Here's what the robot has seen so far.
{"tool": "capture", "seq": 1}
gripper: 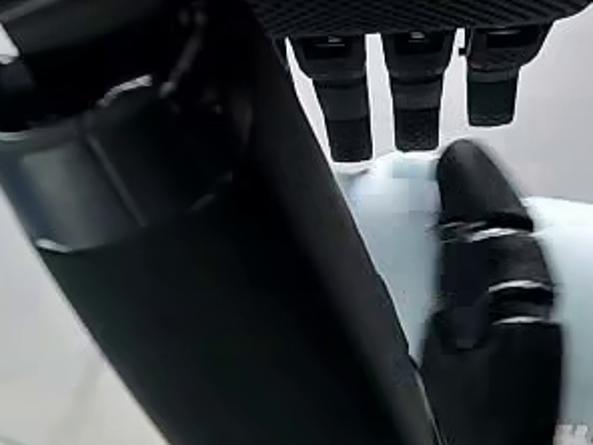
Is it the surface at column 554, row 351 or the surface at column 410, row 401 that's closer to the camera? the surface at column 410, row 401
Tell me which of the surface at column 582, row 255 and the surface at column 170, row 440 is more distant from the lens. the surface at column 582, row 255
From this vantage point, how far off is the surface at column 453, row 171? 19.4 centimeters
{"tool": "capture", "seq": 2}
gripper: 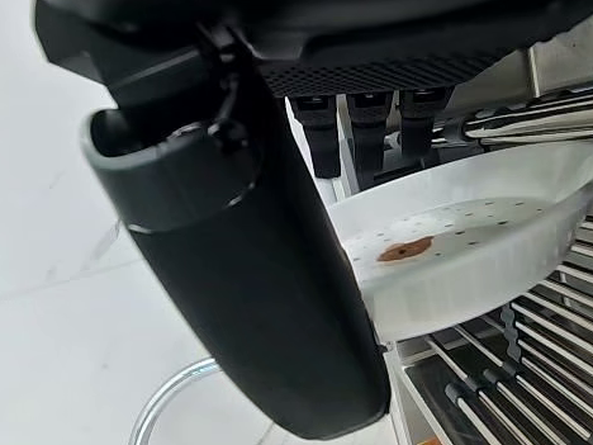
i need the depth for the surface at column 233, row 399 52.0 centimeters
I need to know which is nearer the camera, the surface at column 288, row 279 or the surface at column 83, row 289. the surface at column 288, row 279
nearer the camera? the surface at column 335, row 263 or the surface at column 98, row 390 the surface at column 335, row 263
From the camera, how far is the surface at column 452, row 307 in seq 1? 17.9 centimeters
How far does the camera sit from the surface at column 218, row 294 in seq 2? 6.3 centimeters
